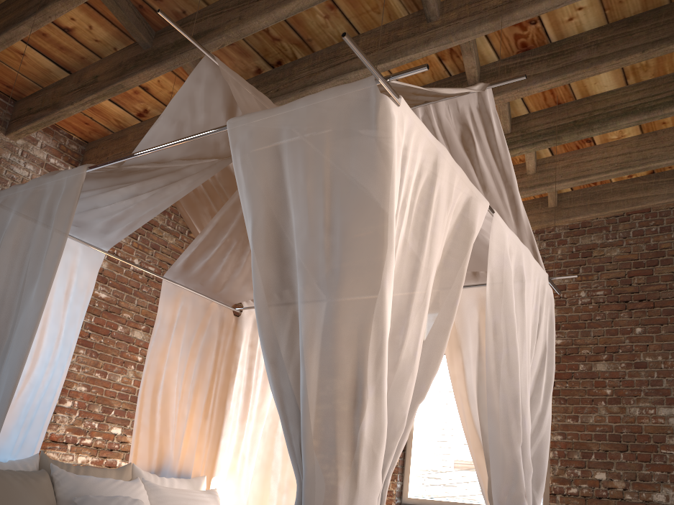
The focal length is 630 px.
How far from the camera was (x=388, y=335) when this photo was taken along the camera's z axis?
5.70 ft

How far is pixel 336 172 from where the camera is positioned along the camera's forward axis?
1.97m

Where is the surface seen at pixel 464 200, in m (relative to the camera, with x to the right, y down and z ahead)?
(0.49, -0.20, 2.45)

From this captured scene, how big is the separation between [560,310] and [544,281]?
1982 mm

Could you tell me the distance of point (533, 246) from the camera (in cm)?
323

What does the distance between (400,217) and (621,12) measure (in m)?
2.36

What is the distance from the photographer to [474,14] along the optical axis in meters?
3.43

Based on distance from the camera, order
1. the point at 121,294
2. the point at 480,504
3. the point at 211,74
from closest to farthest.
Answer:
the point at 211,74 < the point at 480,504 < the point at 121,294

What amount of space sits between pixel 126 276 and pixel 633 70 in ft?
13.3

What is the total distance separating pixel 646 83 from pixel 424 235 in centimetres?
272

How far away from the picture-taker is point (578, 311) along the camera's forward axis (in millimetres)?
4914

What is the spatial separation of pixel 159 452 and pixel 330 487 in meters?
2.51

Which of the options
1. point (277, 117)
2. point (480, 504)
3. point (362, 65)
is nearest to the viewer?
point (277, 117)

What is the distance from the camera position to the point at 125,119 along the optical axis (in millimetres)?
4887

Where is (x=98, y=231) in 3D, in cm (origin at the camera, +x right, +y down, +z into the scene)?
(-131, -11, 359)

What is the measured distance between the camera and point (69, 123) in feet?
16.4

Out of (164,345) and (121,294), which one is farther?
(121,294)

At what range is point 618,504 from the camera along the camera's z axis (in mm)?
4215

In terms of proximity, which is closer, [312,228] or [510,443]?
[312,228]

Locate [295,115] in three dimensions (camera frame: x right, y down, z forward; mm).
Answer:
(-137, -447, 2143)

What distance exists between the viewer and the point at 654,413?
14.2ft

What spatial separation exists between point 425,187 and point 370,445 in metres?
0.91

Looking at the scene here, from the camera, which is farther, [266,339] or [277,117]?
[277,117]
